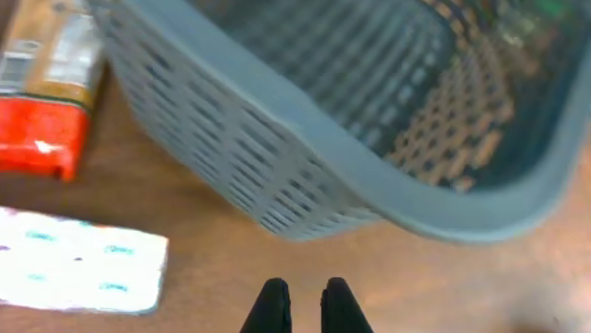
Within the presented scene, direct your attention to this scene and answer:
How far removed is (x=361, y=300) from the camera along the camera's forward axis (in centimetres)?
41.9

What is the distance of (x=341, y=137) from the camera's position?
15.4cm

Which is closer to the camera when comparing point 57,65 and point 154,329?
point 154,329

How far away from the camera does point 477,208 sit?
0.514ft

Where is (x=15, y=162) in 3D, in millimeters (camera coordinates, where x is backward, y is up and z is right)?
(-376, 4, -235)

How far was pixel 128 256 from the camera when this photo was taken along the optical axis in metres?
0.315

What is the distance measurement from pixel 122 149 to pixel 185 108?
18.9cm

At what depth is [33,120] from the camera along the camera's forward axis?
1.246 feet

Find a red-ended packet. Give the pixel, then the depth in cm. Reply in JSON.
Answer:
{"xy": [31, 82], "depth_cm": 39.2}

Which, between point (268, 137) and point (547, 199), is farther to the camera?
point (268, 137)

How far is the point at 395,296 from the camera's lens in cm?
42.8

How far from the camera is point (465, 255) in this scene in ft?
1.517

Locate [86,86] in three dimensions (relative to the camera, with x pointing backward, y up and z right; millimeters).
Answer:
(-404, 73, -190)

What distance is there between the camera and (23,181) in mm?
386

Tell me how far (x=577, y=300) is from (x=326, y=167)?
18.74 inches

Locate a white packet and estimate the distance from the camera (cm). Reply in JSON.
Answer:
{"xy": [31, 263], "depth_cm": 30.4}

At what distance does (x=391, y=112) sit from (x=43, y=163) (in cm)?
34.0

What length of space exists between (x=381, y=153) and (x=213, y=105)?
0.268 m

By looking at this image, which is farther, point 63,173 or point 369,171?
point 63,173
